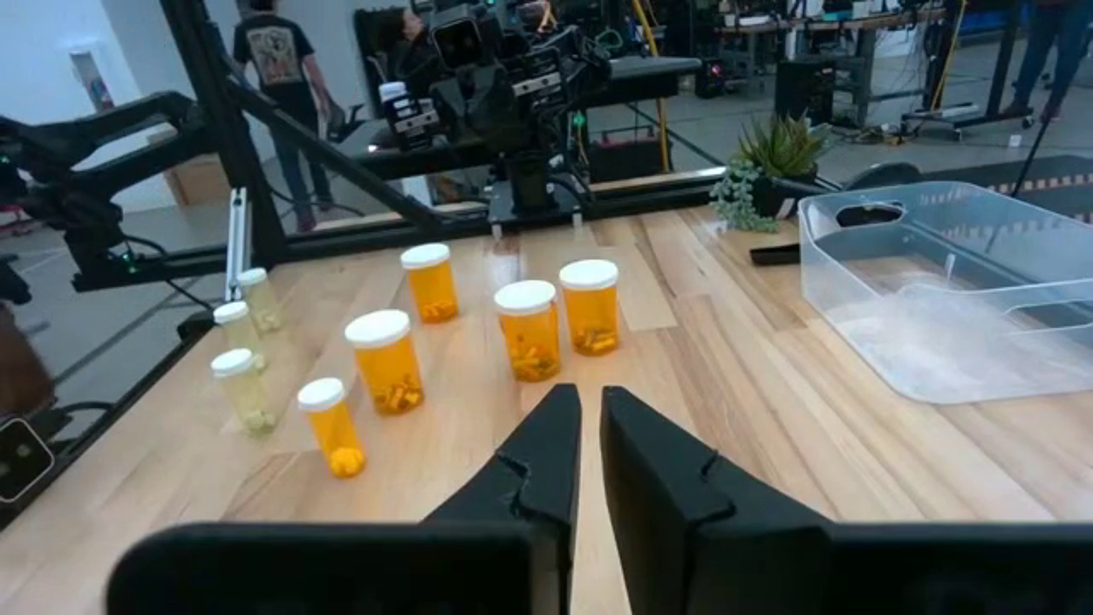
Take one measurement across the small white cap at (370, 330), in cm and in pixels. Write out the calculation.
Physical size: about 4.4 cm
Edges: (345, 337), (408, 321)
Size in pixels = sqrt((408 - 345)^2 + (337 - 321)^2) = 65 px
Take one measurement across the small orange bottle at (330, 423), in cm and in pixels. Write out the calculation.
Physical size: about 6.4 cm
Edges: (316, 382), (348, 476)
Size in pixels = sqrt((348 - 316)^2 + (476 - 382)^2) = 99 px
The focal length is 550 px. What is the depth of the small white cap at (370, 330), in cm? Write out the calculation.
Distance = focal length * physical size / size in pixels = 550 * 4.4 / 65 = 37.2 cm
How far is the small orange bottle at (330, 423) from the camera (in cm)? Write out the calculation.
Distance = focal length * physical size / size in pixels = 550 * 6.4 / 99 = 35.6 cm
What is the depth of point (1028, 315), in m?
0.32
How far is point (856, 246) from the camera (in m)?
0.51
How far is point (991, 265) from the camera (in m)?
0.45
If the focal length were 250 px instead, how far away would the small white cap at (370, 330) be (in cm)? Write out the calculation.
Distance = focal length * physical size / size in pixels = 250 * 4.4 / 65 = 16.9 cm
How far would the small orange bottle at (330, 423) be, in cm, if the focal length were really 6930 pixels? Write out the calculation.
Distance = focal length * physical size / size in pixels = 6930 * 6.4 / 99 = 448.0 cm
